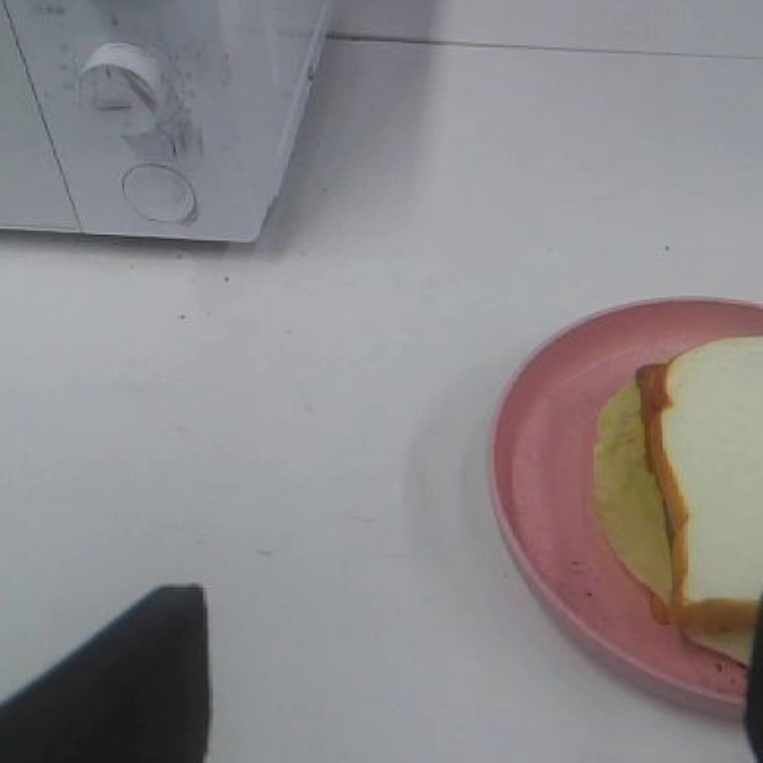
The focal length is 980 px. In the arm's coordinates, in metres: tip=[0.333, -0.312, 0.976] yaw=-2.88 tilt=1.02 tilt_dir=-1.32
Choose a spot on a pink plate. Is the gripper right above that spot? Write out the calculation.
Pink plate: pixel (531, 476)
Spot straight below the gripper: below the picture
Gap right in the picture ≈ 0.037 m
Gap up in the picture ≈ 0.187 m
Picture right, in the arm's axes = (cos(yaw), sin(yaw)) = (cos(-2.88), sin(-2.88)) = (-0.966, -0.259)
Picture up, in the arm's axes = (-sin(yaw), cos(yaw)) = (0.259, -0.966)
Move = gap right · picture right + gap up · picture up = 0.037 · (-0.966, -0.259) + 0.187 · (0.259, -0.966) = (0.013, -0.190) m
New position = tip + move = (0.333, -0.312) + (0.013, -0.190) = (0.346, -0.502) m
Distance to move = √(0.013² + (-0.190)²) = 0.190 m
Lined up (within 0.02 m)? 0.190 ≥ 0.02, so no
